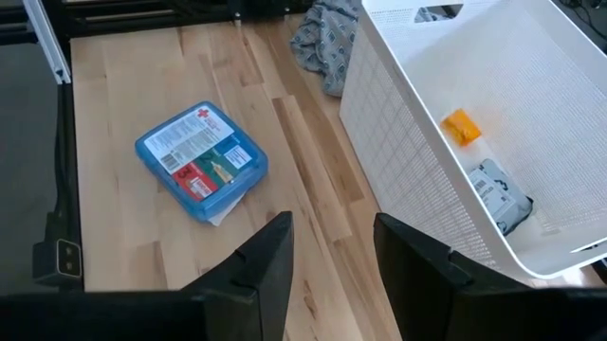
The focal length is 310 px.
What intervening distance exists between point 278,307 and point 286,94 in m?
0.53

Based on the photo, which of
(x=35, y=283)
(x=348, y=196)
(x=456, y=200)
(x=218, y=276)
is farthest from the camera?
(x=348, y=196)

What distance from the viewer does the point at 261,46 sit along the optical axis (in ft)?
2.03

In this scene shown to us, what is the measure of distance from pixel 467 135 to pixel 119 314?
61.8 cm

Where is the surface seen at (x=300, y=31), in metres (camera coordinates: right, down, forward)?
(-0.016, -0.273, 0.596)

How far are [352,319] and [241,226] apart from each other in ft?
0.66

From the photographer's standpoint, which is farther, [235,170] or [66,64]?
[66,64]

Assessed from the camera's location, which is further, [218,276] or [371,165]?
[371,165]

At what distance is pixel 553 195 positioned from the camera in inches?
19.13

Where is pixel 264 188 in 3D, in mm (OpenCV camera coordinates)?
(-69, 27, 479)

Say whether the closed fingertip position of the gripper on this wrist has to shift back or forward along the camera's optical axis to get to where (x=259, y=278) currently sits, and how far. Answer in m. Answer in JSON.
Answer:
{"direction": "back", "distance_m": 0.047}

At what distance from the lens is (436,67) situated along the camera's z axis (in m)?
0.56

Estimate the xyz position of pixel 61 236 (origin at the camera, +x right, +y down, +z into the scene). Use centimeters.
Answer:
(-31.0, 8.1, 38.1)

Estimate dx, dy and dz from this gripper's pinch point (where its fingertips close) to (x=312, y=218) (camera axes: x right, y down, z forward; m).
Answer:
(-0.005, 0.052, 0.359)

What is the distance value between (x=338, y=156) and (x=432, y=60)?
24.1 cm

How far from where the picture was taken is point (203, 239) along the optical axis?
0.43m

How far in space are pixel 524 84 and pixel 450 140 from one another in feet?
0.47

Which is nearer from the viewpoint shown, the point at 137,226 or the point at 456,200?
the point at 456,200

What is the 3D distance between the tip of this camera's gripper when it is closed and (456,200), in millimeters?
237

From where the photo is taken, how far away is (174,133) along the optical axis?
45.3 centimetres

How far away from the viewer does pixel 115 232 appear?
1.368 feet

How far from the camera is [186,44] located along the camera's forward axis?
1.946ft

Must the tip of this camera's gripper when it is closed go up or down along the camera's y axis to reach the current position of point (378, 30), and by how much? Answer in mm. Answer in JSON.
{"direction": "up", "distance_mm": 183}

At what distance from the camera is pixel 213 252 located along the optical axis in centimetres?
42.4

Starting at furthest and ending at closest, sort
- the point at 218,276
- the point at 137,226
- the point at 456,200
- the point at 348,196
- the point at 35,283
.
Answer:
the point at 348,196, the point at 137,226, the point at 35,283, the point at 456,200, the point at 218,276

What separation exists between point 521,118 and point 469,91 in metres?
0.11

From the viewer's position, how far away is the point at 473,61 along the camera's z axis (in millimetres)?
551
